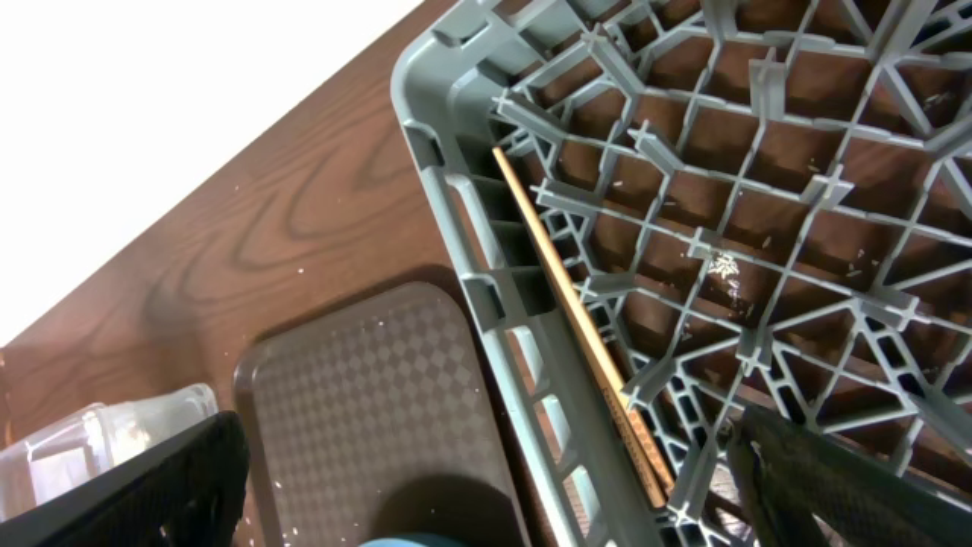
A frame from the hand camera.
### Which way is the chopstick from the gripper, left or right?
right

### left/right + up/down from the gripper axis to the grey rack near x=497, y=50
right by 8 millimetres and up by 69 millimetres

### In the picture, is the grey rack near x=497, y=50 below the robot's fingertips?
nope

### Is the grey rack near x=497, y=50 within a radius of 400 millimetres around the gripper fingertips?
yep

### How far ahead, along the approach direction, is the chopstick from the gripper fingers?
around 154 millimetres

